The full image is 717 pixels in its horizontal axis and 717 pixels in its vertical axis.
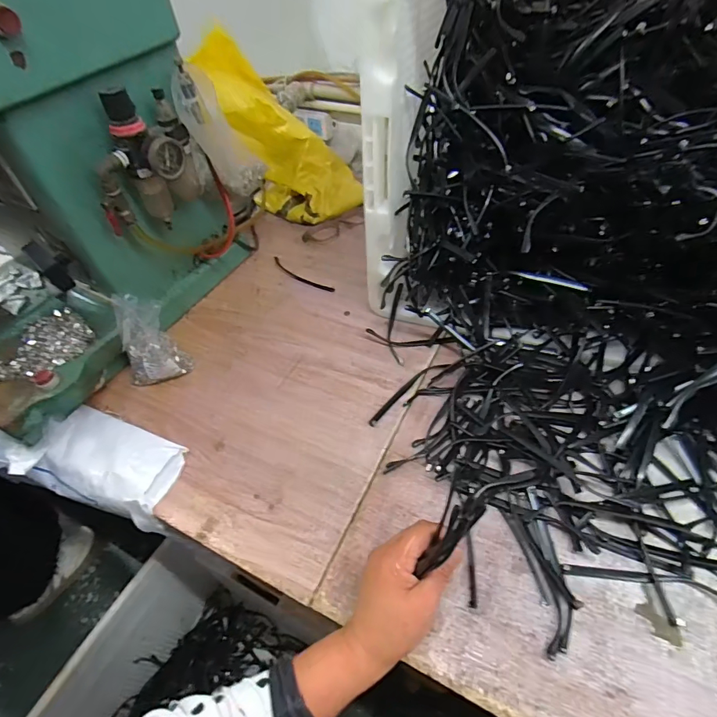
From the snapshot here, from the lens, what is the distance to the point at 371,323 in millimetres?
613

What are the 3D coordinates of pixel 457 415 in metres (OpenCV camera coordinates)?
(0.116, 0.066, 0.504)

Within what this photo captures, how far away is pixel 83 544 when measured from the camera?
114.4 cm

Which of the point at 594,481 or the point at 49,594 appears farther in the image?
the point at 49,594

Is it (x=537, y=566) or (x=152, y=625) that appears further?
(x=152, y=625)

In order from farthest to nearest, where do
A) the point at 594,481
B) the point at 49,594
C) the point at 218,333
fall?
the point at 49,594 > the point at 218,333 > the point at 594,481

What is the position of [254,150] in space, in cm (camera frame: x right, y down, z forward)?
(-18.1, -36.4, 75.3)

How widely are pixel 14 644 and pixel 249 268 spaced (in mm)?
1101

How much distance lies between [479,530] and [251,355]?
362 millimetres

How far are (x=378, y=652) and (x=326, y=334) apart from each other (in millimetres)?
382

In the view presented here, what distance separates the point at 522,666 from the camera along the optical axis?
0.353 meters

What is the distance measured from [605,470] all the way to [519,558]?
0.442 ft

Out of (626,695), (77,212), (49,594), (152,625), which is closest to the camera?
(626,695)

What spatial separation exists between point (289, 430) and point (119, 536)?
37.48 inches

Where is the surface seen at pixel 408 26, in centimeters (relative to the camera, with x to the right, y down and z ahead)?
(4.7, -31.3, 40.6)

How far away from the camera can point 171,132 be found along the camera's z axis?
504mm

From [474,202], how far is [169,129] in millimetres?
364

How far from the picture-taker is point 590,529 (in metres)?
0.409

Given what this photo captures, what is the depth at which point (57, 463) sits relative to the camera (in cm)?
52.4

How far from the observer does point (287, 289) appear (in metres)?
0.681

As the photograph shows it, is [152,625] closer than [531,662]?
No

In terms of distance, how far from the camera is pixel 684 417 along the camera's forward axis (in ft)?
1.585

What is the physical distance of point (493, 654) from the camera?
0.359 metres
